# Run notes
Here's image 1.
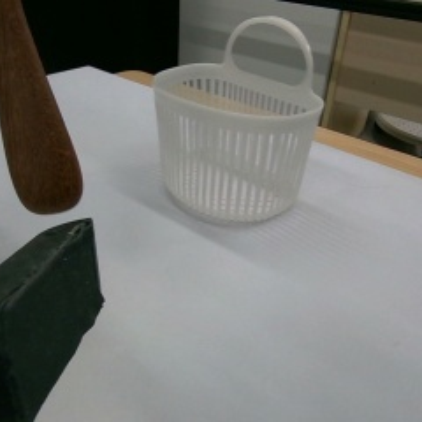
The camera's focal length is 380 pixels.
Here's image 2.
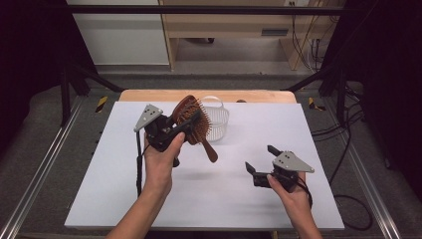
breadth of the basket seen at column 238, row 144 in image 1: 0.126 meters
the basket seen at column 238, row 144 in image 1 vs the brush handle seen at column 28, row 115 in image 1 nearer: the brush handle
